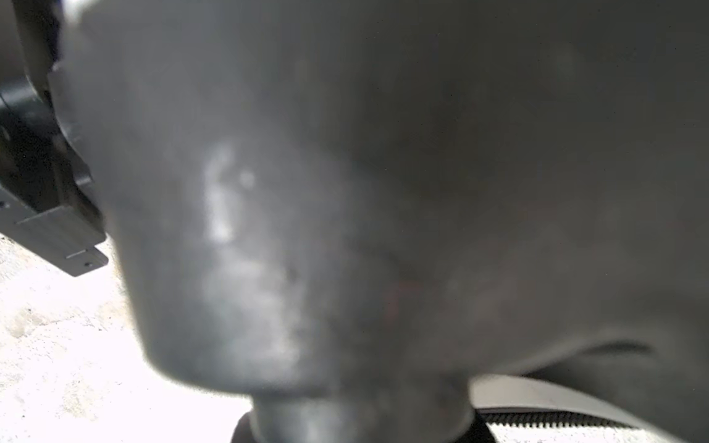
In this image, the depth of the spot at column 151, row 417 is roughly 260 mm.
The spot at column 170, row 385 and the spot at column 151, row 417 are 25 mm apart.
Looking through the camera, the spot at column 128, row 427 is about 261 mm away.
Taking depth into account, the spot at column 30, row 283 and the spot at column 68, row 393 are 74 mm apart.
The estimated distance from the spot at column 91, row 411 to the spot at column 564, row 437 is 303 mm.
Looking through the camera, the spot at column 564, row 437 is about 240 mm away.
